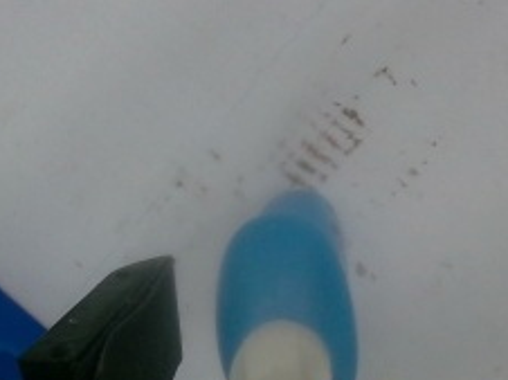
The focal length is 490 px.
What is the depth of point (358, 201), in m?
0.331
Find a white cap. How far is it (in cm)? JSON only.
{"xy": [282, 376], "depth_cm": 15.0}
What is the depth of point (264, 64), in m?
0.316
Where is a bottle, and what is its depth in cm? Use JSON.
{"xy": [284, 306], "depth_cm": 17.0}
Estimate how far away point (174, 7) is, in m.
0.312
